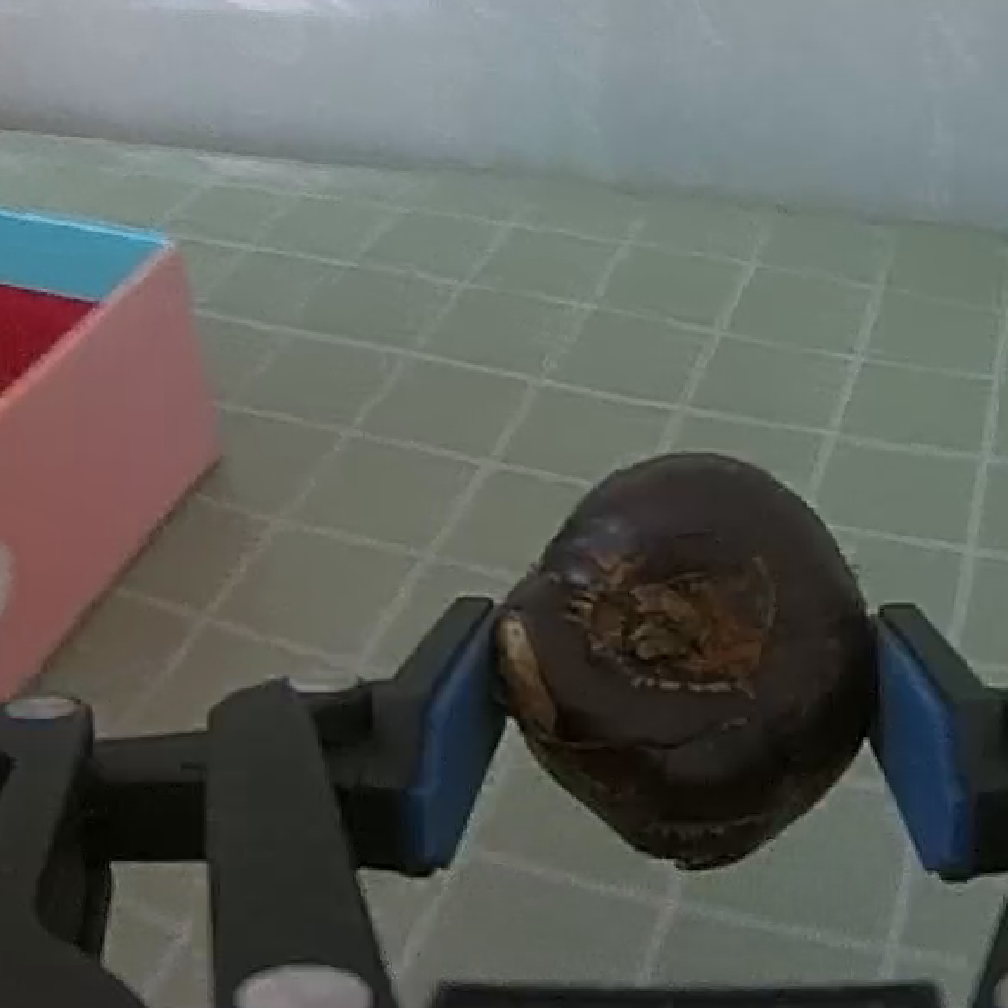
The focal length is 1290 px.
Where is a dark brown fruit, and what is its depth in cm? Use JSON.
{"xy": [694, 659], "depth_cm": 10.9}
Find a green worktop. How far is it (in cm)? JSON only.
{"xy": [720, 331], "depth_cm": 35.9}
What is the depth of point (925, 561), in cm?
27.9
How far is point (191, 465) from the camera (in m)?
0.30
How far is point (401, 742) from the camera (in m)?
0.10
